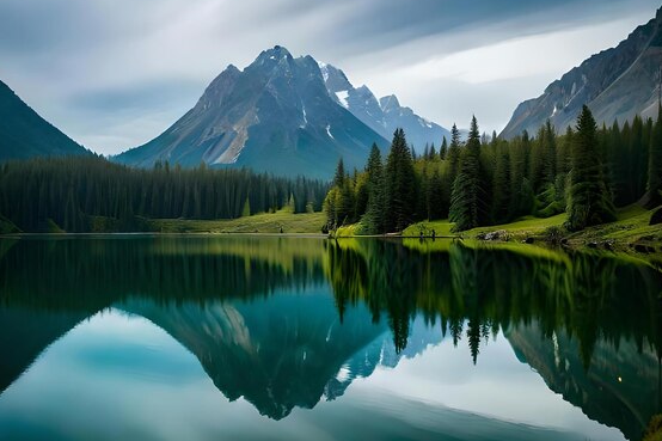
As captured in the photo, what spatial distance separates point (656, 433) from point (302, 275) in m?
48.9

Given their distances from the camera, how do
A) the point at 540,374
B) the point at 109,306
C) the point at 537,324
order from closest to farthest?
the point at 540,374 < the point at 537,324 < the point at 109,306

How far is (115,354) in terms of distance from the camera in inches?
1110

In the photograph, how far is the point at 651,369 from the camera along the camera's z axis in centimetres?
2183

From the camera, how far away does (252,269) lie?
69441 mm

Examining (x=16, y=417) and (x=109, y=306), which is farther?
(x=109, y=306)

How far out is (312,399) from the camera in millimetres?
20420

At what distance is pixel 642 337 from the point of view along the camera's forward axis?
88.9 feet

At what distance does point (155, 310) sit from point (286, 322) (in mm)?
10848

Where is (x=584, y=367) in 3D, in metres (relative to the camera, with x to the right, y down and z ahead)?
(10.23, 5.93, 22.85)

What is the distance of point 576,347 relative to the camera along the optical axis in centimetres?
2608

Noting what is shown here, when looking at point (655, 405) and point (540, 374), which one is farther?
point (540, 374)

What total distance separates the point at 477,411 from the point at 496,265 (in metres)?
45.1

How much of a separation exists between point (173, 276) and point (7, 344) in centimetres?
3245

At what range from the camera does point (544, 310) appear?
3526cm

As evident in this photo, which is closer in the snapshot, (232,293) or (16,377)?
(16,377)

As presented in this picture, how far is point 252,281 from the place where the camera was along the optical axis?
5723 cm

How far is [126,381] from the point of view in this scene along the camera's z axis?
22900 mm

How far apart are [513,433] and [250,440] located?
7.65 meters

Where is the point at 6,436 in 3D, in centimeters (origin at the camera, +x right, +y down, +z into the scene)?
(-956, 638, 1653)

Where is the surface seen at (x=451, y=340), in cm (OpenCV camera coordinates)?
(613, 611, 2892)

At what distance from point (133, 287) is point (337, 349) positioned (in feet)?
100.0

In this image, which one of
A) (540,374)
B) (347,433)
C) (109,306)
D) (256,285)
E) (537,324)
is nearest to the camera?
(347,433)
